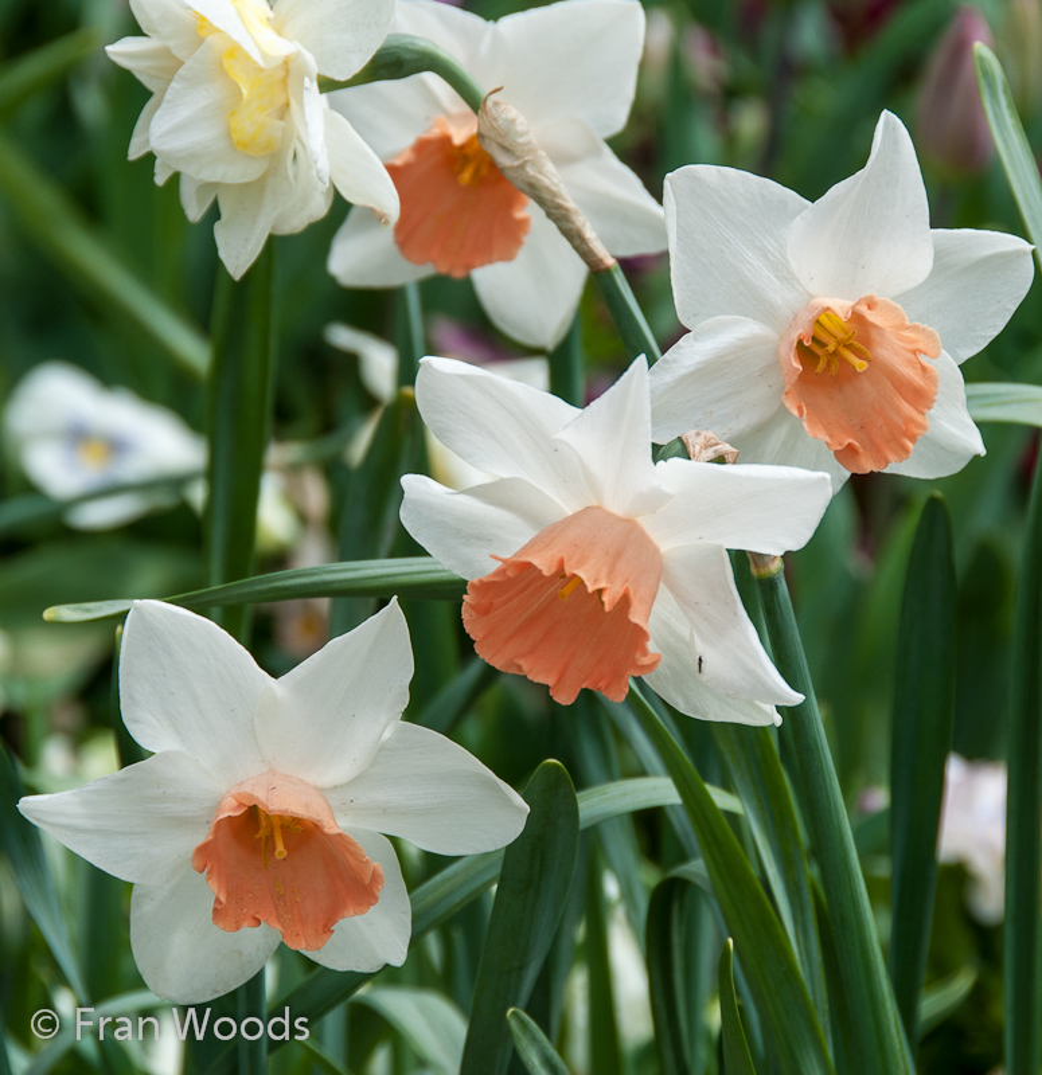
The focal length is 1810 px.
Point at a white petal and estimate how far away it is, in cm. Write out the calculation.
Pixel: (432, 796)
Opposite edges: (327, 793), (526, 814)
Span in pixels = √((526 - 327)² + (814 - 793)²) = 200 px
Physical span ≈ 3.5 cm
Depth = focal length × physical span / span in pixels = 1810 × 3.5 / 200 = 31.7 cm
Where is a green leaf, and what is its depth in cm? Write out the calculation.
Pixel: (921, 749)
Opposite edges: (909, 1039), (933, 499)
Span in pixels = √((933 - 909)² + (1039 - 499)²) = 541 px
Physical span ≈ 11.6 cm
Depth = focal length × physical span / span in pixels = 1810 × 11.6 / 541 = 38.8 cm
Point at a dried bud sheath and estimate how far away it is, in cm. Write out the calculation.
Pixel: (537, 178)
Opposite edges: (482, 102), (605, 268)
Span in pixels = √((605 - 482)² + (268 - 102)²) = 207 px
Physical span ≈ 3.6 cm
Depth = focal length × physical span / span in pixels = 1810 × 3.6 / 207 = 31.5 cm
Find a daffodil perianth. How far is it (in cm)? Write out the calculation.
Pixel: (269, 802)
Opposite edges: (35, 823), (507, 786)
Span in pixels = √((507 - 35)² + (823 - 786)²) = 473 px
Physical span ≈ 8.3 cm
Depth = focal length × physical span / span in pixels = 1810 × 8.3 / 473 = 31.8 cm
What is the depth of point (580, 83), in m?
0.36
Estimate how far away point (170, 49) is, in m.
0.32
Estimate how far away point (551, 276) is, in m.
0.38
